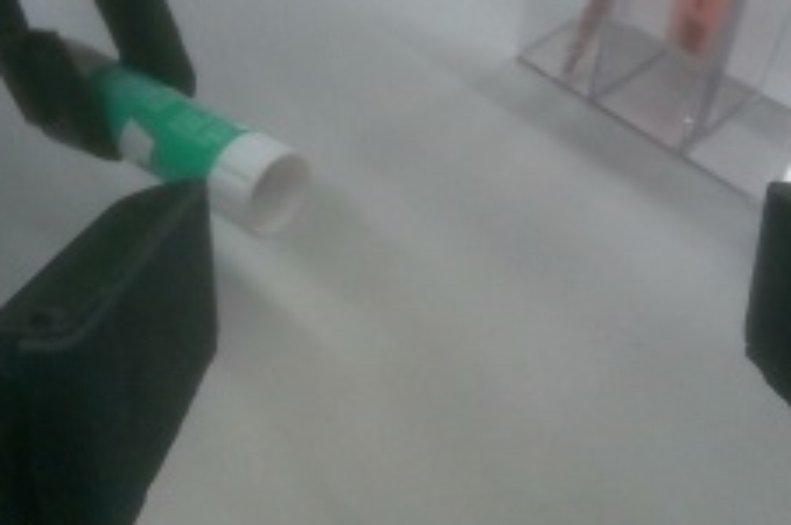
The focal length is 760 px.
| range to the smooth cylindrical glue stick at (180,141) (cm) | 20.3 |
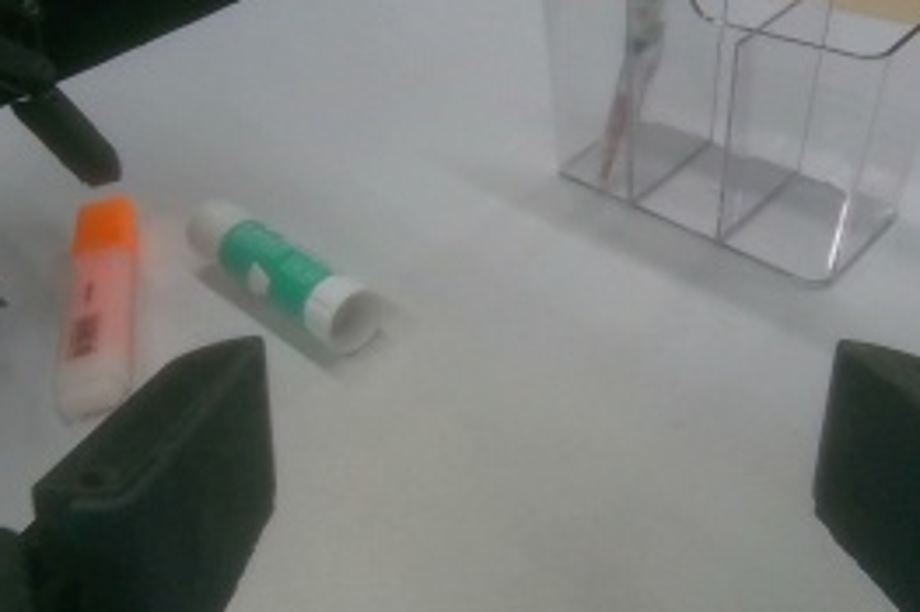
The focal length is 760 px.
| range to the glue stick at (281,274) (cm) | 27.5 |
